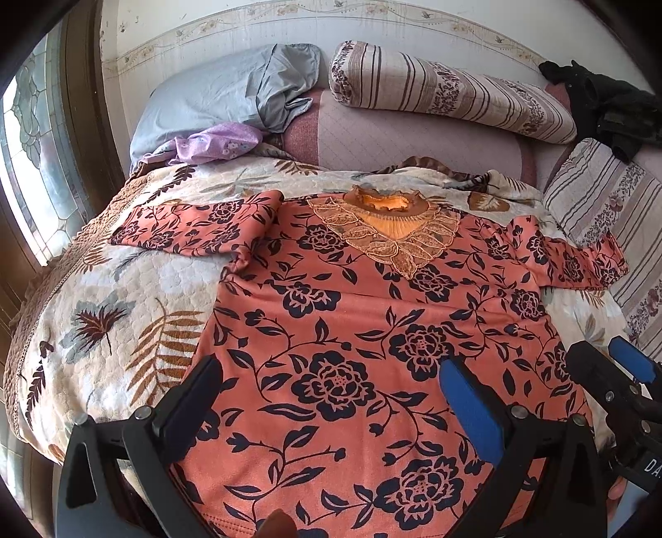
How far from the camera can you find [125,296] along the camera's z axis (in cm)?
28.4

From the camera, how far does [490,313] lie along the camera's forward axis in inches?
11.20

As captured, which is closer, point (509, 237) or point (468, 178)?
point (509, 237)

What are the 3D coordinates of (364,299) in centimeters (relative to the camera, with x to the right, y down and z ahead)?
(3.8, 1.6, 27.9)

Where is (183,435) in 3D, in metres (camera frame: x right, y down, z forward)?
(-0.049, 0.050, 0.063)

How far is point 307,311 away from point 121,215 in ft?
1.784

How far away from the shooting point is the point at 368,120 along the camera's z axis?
54.4 cm

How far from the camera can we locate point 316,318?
280mm

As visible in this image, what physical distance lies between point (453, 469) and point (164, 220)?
58.4 cm

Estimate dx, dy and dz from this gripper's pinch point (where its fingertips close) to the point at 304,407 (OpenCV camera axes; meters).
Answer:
(-0.022, 0.074, 0.075)

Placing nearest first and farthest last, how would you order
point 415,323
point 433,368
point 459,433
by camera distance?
point 459,433, point 433,368, point 415,323

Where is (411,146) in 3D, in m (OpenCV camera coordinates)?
(0.211, -0.355, 0.562)

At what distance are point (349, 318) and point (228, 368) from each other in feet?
0.462

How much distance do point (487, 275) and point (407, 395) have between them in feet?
0.805

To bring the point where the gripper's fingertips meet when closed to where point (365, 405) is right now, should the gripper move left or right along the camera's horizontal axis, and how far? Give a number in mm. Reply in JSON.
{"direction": "right", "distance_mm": 32}

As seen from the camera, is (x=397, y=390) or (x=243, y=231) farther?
(x=243, y=231)

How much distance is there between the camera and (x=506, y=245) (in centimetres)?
37.9

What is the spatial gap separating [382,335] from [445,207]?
327mm

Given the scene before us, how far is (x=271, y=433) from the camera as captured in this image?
7.31 inches

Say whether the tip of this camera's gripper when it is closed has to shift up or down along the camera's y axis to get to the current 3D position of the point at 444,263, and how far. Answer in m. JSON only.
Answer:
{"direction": "up", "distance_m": 0.067}

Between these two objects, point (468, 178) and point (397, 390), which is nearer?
point (397, 390)

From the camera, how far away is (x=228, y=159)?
0.541m

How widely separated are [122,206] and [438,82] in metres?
0.814

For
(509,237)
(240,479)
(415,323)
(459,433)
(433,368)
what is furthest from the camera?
(509,237)

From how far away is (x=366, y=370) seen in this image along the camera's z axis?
235 millimetres

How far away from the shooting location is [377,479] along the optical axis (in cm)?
16.0

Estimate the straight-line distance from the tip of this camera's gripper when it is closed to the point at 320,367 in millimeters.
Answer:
114
